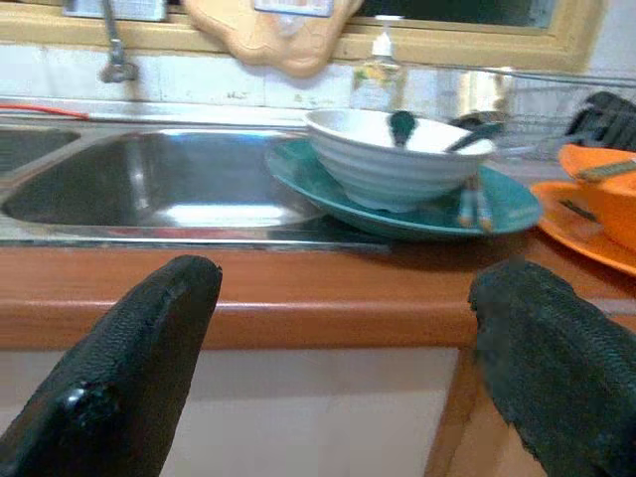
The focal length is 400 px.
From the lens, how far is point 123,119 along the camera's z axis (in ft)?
2.256

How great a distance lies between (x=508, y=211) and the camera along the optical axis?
305 millimetres

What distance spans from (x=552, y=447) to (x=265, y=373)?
23.5cm

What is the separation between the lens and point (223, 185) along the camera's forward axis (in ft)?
2.243

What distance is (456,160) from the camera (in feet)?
0.929

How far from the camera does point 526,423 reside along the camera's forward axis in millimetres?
77

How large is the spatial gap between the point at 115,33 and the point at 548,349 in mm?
755

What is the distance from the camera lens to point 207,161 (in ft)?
2.185

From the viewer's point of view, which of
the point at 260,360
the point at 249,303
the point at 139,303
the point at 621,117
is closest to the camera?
the point at 139,303

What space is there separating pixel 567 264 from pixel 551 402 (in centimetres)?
26.8

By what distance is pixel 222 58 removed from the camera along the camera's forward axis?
69.6cm

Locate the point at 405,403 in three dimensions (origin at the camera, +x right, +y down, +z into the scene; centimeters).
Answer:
(7.0, 13.4, 31.4)

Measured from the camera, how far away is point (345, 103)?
0.735 m

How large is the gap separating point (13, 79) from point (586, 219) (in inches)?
35.04

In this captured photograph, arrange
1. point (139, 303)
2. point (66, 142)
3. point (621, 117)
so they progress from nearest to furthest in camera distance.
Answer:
point (139, 303) → point (621, 117) → point (66, 142)

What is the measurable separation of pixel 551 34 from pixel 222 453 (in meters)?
0.863

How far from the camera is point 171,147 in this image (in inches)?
25.63

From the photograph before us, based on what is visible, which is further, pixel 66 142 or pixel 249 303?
pixel 66 142

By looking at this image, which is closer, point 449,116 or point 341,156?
point 341,156

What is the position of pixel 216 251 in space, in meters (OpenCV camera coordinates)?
(-0.074, 0.013, 0.290)

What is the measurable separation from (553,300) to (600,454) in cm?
2.5

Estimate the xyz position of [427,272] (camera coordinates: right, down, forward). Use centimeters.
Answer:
(7.6, 2.7, 27.7)

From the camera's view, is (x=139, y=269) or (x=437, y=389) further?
(x=437, y=389)
